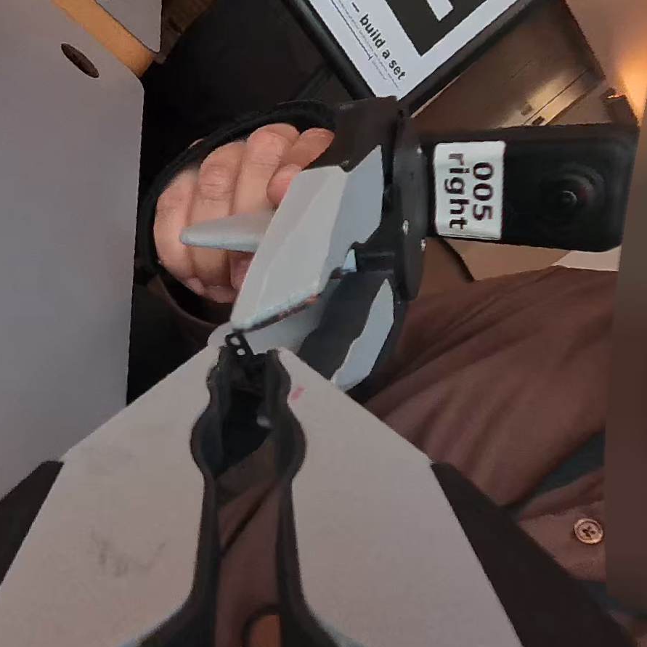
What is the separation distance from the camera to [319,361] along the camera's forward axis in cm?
18.1

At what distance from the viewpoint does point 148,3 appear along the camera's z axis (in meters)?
0.688

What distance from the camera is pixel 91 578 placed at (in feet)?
0.223

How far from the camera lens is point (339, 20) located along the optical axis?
0.796m

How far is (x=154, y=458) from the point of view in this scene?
90 millimetres

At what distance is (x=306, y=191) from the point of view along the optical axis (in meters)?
0.177

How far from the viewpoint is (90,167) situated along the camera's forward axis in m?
0.400

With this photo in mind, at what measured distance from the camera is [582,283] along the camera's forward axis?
1.388ft
